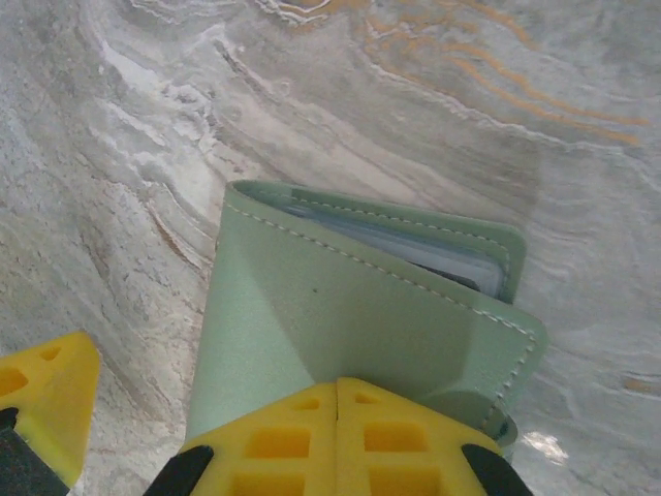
Is it point (67, 303) or the holder @ (341, 300) that's farther from the camera?
=> Point (67, 303) is the more distant one.
Which is nearer to us in this shot, point (45, 121) or point (559, 193)?
=> Point (559, 193) is closest.
Which one is more in the foreground, point (389, 336) or point (251, 111)?
=> Pretty sure it's point (389, 336).
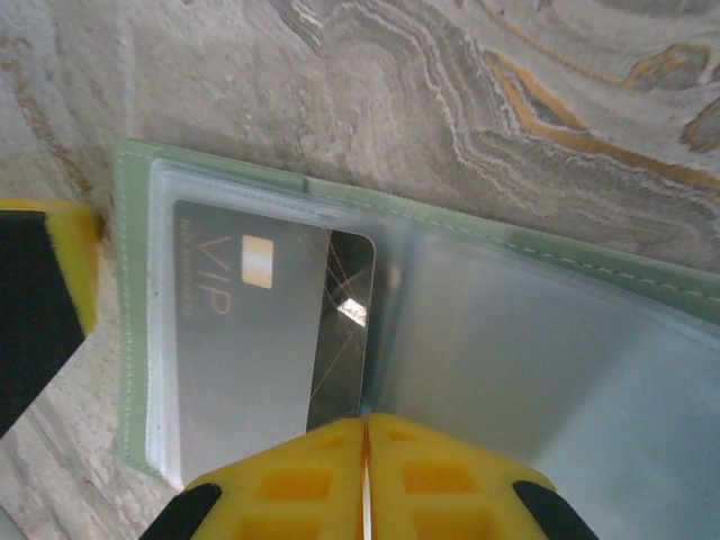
Is it the card holder @ (133, 326) or the grey credit card @ (242, 338) that's farther from the camera?
=> The card holder is the more distant one.
Which is nearer to us in this shot, point (611, 236) or point (56, 172)?
=> Point (611, 236) is closest.
Which one is more in the foreground, point (513, 93) or point (138, 293)?
=> Pretty sure it's point (513, 93).
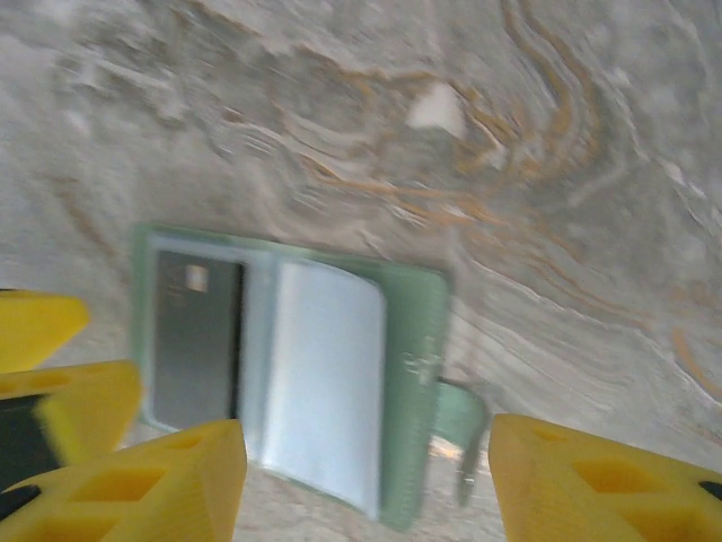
Is it the holder @ (412, 373) or the card @ (197, 339) that's farther from the camera?
=> The card is the more distant one.
Which is nearer to us in this shot, point (40, 51) or point (489, 60)?
=> Point (489, 60) is closest.
Which one is more in the foreground, point (379, 468) or point (587, 375)?
=> Pretty sure it's point (587, 375).
